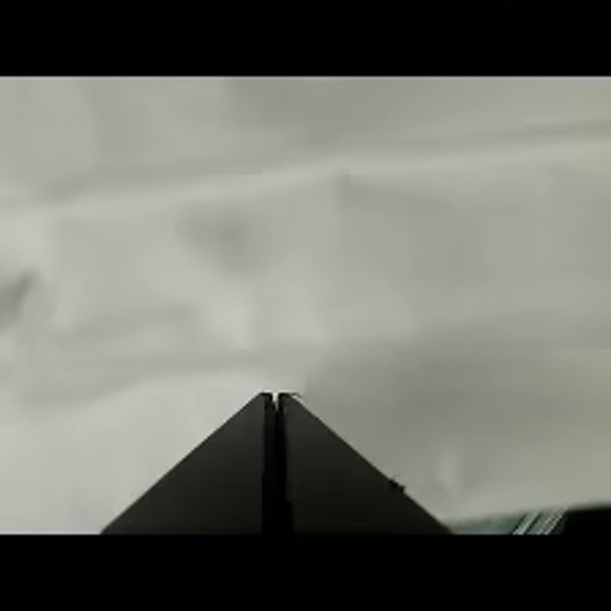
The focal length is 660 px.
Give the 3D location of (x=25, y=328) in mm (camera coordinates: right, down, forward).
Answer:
(-81, 4, 204)

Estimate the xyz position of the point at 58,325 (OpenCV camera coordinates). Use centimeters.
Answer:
(-7.3, 0.3, 21.1)

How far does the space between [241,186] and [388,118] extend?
9.0 centimetres

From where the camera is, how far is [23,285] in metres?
0.202

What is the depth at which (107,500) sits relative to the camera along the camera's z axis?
232 millimetres

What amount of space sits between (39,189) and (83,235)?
2.0 cm

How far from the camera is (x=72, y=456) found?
0.723 ft

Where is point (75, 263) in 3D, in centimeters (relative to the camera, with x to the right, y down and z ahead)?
(-6.8, -1.7, 21.2)

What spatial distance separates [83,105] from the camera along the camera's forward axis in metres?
0.206

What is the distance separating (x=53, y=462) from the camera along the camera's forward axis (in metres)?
0.216

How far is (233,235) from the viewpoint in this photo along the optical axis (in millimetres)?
251

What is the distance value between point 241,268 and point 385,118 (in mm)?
104

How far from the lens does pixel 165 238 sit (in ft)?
0.761

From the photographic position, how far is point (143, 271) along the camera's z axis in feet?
0.749

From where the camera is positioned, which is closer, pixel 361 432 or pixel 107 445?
pixel 107 445

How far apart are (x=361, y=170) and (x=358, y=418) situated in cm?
11.7

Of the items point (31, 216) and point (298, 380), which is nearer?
point (31, 216)

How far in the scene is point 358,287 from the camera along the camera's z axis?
11.92 inches

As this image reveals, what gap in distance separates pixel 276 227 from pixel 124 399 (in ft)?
0.299

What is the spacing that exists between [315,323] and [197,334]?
0.061 m
